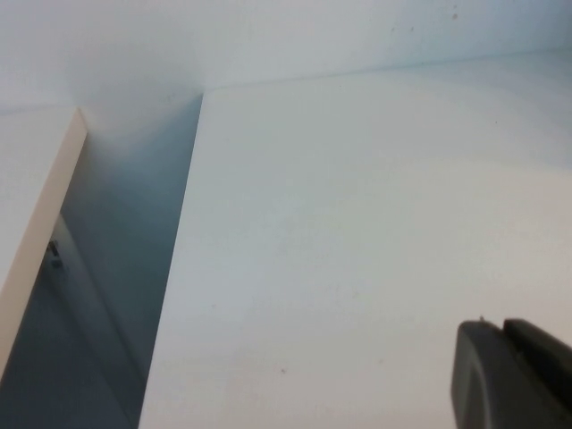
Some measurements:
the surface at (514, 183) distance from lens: 15.3 inches
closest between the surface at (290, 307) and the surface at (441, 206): The surface at (290, 307)
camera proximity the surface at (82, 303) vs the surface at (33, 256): The surface at (33, 256)
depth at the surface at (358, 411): 10.7 inches
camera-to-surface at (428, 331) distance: 11.9 inches
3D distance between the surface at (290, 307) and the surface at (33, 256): 8.4 inches
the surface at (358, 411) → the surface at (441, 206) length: 6.7 inches
